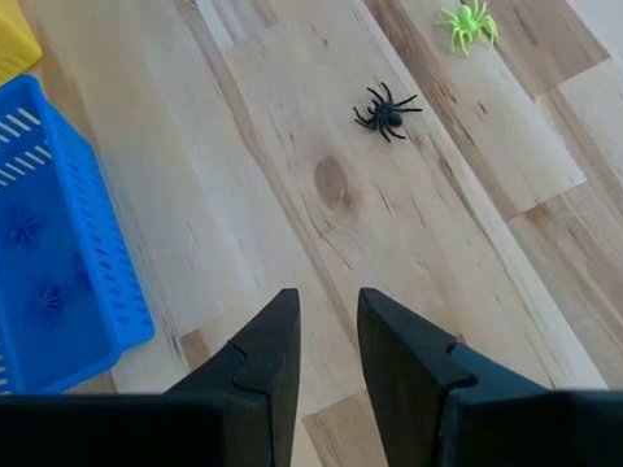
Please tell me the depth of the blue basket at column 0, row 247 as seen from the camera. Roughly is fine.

25 centimeters

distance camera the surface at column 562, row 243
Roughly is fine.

20 centimeters

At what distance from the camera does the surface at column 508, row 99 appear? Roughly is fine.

22 centimeters

